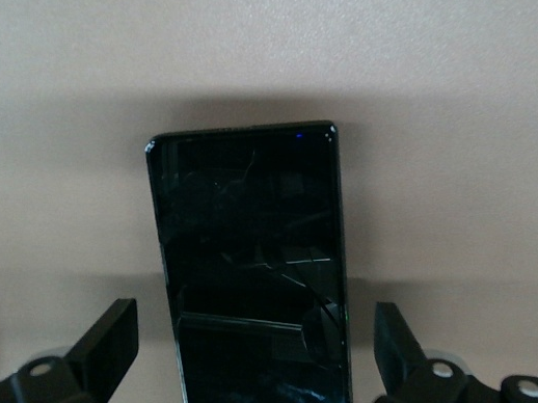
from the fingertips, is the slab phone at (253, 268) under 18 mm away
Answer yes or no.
no

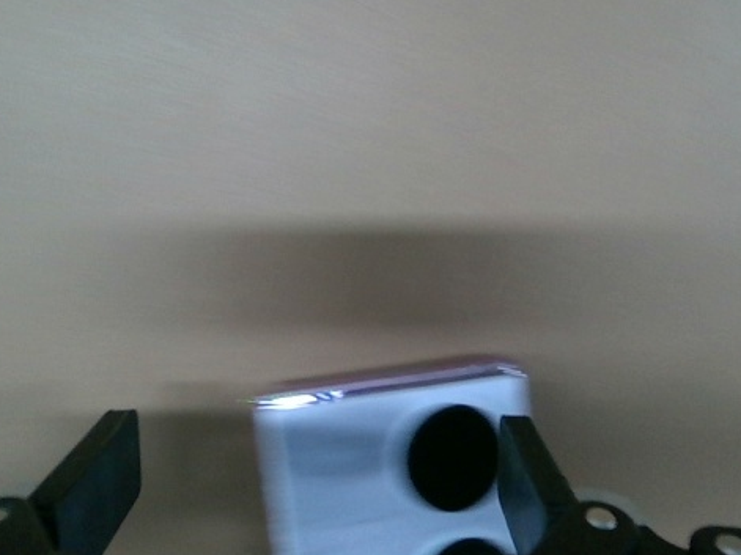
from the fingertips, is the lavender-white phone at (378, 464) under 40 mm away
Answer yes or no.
yes

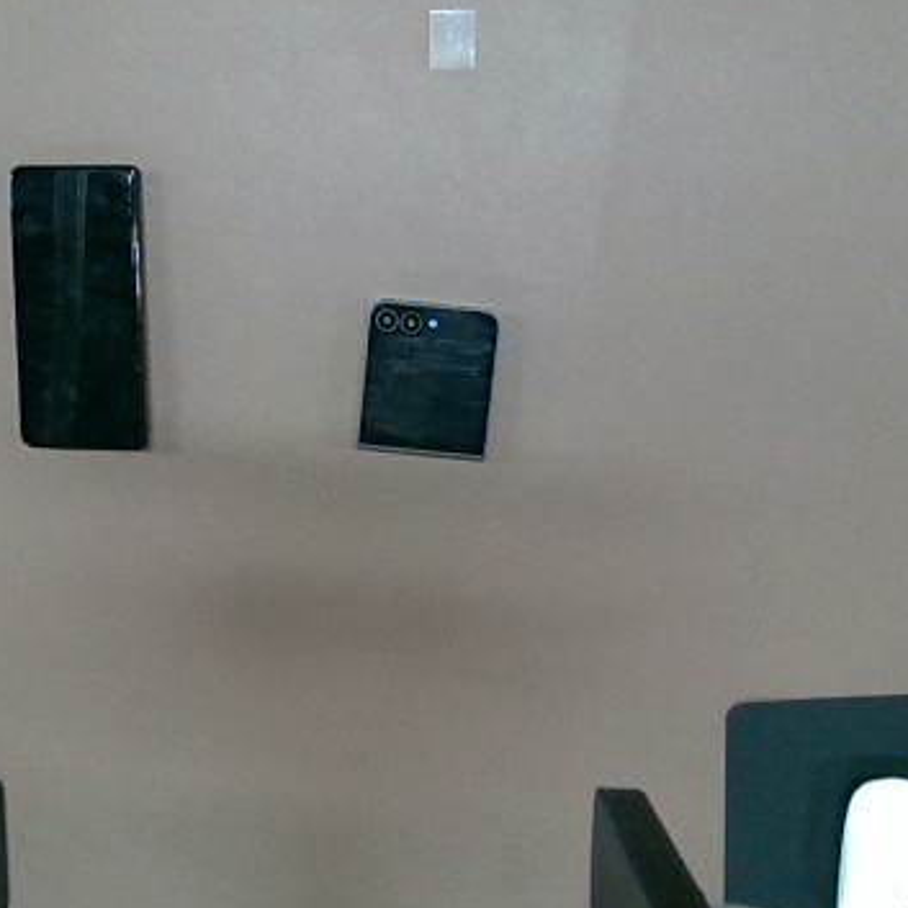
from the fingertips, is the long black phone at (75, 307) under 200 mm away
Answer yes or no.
no

